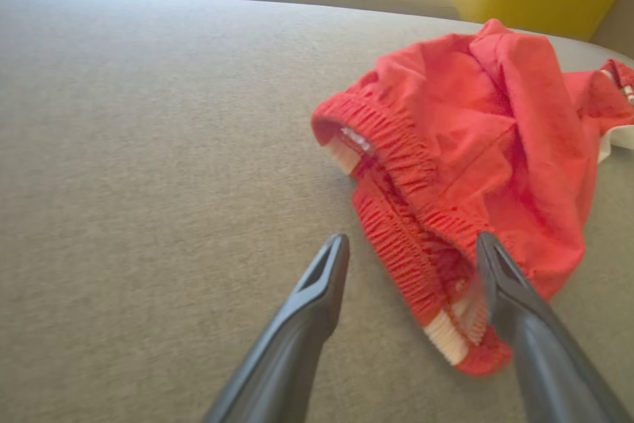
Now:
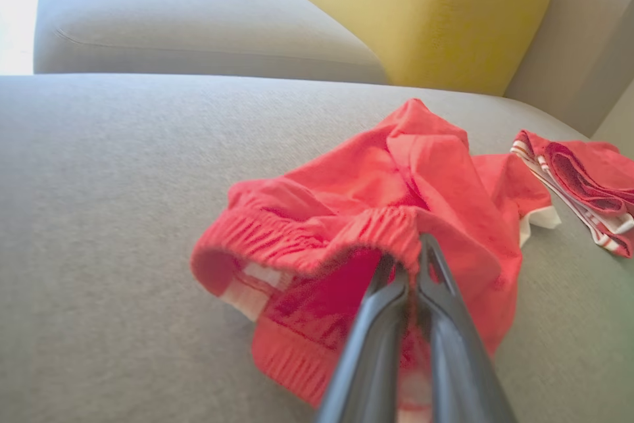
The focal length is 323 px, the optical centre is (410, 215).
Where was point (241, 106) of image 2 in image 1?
[330, 22]
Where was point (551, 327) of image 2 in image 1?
[624, 237]
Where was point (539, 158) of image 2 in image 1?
[626, 88]
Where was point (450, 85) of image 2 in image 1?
[528, 30]
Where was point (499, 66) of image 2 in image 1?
[585, 10]
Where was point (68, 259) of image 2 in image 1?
[199, 113]
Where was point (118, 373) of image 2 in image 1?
[239, 194]
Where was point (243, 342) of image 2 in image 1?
[336, 190]
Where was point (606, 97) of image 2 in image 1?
out of view
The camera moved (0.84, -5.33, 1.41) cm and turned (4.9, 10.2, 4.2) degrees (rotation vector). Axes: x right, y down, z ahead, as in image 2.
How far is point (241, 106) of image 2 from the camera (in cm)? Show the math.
Same point in image 1: (330, 22)
Lens distortion: small
Corrected for the turn = (330, 22) rotated by (-4.9, -10.2, -4.2) degrees = (257, 55)
Shift in y = 55 - 106 = -51 px
Pixels from centre = 55 - 215 = -160 px
Depth = (focal length * move down - pixels from centre * move ahead) / shift = (323 * (-5.33) - (-160) * 1.41) / (-51) = (-1721.59 - (-225.6)) / (-51) = -1495.99 / (-51) = 29.3 cm
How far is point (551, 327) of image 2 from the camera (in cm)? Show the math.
Same point in image 1: (624, 237)
Lens distortion: small
Corrected for the turn = (624, 237) rotated by (-4.9, -10.2, -4.2) degrees = (552, 249)
Shift in y = 249 - 327 = -78 px
Pixels from centre = 249 - 215 = 34 px
Depth = (focal length * move down - pixels from centre * move ahead) / shift = (323 * (-5.33) - 34 * 1.41) / (-78) = (-1721.59 - 47.94) / (-78) = -1769.53 / (-78) = 22.7 cm
